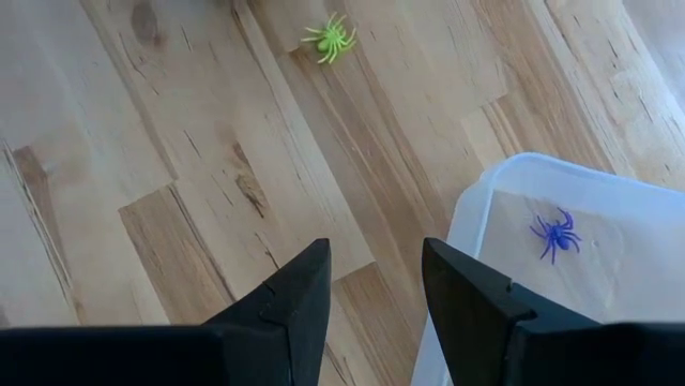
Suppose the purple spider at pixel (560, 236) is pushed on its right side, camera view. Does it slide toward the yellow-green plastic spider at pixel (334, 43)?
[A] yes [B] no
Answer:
[A] yes
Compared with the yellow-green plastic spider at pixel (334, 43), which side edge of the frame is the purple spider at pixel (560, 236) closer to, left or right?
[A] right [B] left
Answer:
[A] right
